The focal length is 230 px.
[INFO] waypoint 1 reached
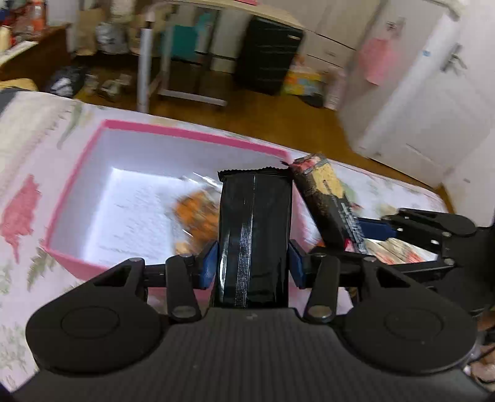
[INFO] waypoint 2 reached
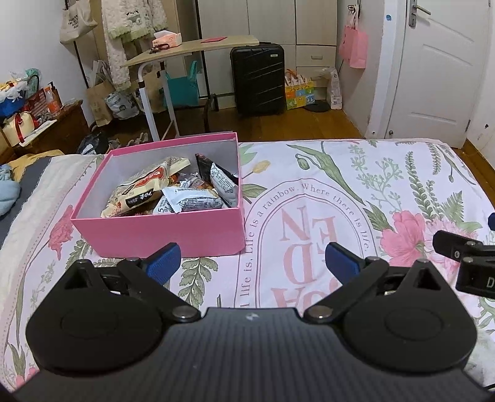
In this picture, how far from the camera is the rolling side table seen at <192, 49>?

It's roughly 77.4 cm from the lens.

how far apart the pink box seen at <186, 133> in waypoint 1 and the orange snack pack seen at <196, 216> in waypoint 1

Somewhere around 11.9 cm.

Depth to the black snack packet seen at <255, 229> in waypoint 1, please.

Close to 12.5 cm.

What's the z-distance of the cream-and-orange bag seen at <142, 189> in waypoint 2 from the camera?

About 36.0 cm.

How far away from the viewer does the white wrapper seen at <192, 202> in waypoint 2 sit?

Around 31.4 cm.

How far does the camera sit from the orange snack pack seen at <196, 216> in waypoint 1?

Approximately 31.3 cm.

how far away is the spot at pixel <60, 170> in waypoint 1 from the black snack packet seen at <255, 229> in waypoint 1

Around 41.7 cm.

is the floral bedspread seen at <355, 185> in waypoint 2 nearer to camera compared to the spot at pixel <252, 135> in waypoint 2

yes

